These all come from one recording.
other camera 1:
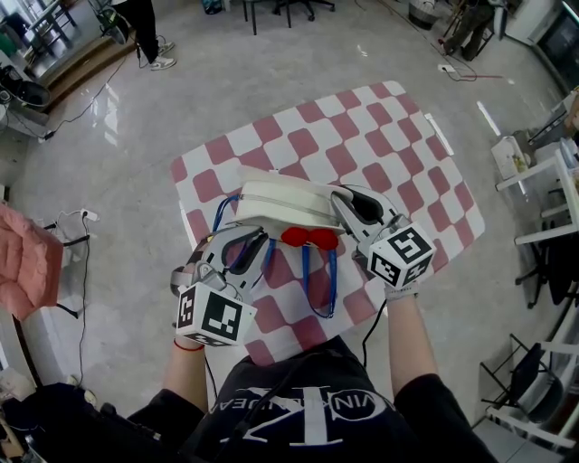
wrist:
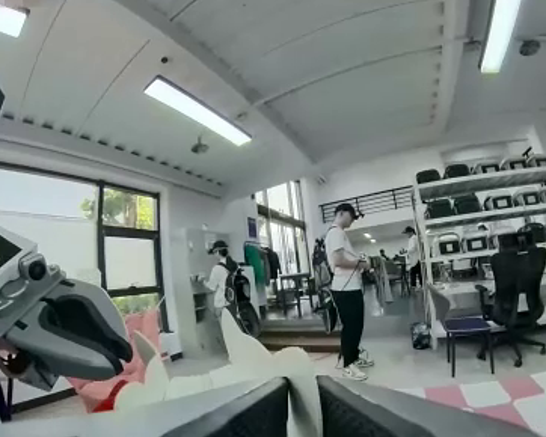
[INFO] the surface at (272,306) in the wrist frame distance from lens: 4.8 meters
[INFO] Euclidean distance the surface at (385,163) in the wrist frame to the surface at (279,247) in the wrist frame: 3.4 meters
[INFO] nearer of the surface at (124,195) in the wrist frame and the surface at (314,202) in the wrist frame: the surface at (124,195) in the wrist frame
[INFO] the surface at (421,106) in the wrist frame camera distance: 2.6 meters
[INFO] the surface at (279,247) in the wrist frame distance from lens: 5.3 meters
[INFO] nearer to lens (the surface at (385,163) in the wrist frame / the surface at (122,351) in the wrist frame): the surface at (122,351) in the wrist frame
